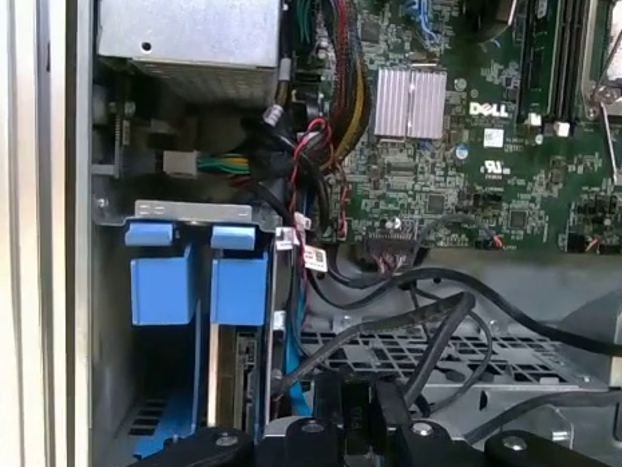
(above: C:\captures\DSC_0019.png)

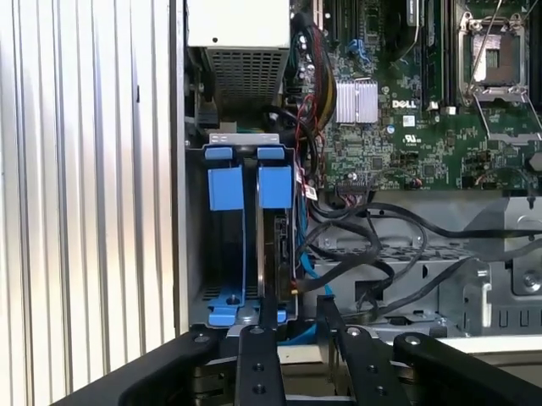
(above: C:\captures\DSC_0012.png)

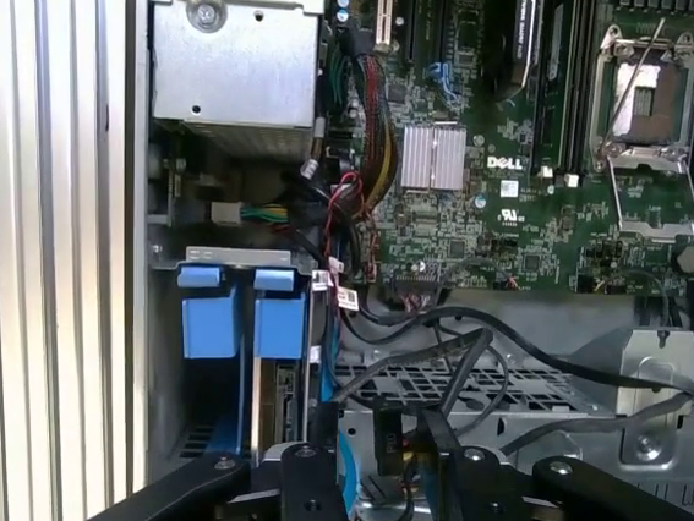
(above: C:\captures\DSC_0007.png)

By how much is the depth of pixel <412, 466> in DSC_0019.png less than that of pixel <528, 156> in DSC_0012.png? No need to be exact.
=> 0.28 m
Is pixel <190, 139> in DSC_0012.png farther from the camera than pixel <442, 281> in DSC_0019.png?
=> no
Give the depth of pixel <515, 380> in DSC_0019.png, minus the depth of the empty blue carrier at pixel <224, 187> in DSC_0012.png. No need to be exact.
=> 0.08 m
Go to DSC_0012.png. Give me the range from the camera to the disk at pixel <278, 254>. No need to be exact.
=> 0.22 m
